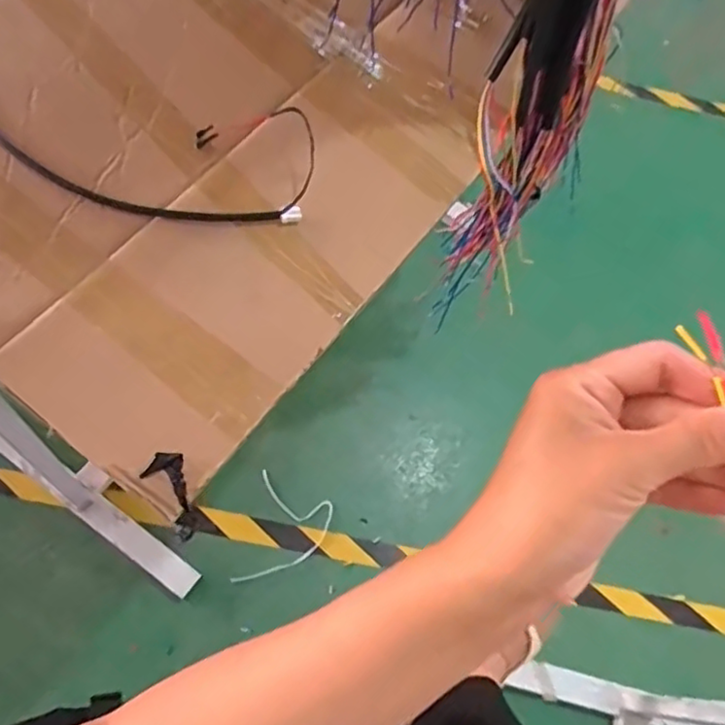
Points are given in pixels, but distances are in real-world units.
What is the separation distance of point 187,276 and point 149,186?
0.337 feet

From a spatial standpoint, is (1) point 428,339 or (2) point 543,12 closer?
(2) point 543,12

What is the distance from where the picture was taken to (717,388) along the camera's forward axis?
0.260 metres

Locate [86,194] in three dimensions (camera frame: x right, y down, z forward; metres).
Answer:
(-0.249, -0.152, 0.582)

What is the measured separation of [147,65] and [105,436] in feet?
1.225

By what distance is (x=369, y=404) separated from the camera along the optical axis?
116.2cm

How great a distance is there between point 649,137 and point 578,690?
96.0cm

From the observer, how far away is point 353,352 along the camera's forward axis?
114.7 cm

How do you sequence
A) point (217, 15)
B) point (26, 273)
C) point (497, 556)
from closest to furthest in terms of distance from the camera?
point (497, 556)
point (26, 273)
point (217, 15)

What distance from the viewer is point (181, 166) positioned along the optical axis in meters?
0.613

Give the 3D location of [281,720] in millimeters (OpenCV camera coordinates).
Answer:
(-36, 157, 286)

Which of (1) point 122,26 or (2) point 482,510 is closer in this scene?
(2) point 482,510

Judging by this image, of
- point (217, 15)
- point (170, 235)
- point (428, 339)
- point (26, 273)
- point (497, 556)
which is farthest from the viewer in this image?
point (428, 339)

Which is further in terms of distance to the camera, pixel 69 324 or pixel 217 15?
pixel 217 15

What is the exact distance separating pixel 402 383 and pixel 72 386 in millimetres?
698

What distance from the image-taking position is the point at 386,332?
114.3 centimetres

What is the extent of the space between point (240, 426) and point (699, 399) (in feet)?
1.166

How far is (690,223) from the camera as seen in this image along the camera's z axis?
1307 millimetres

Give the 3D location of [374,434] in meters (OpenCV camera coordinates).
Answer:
(0.020, 0.128, 1.162)

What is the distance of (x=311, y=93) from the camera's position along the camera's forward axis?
0.679 metres

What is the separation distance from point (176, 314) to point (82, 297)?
0.081 m

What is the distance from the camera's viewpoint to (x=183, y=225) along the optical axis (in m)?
0.600

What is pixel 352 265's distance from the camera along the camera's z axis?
1.985 feet
